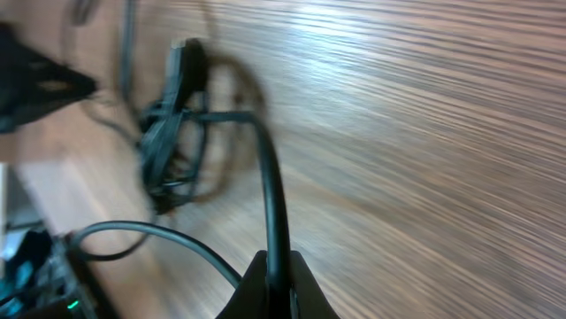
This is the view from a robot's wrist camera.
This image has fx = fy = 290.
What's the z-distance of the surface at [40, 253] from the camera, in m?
Its depth is about 1.86 m.

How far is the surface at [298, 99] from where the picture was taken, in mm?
Approximately 172 mm.

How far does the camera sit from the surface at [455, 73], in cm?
I'd say 12 cm.

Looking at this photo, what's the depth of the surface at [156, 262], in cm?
Maybe 29 cm.

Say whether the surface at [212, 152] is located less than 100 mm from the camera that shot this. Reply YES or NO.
NO

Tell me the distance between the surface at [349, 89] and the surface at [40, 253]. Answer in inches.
96 in or so.

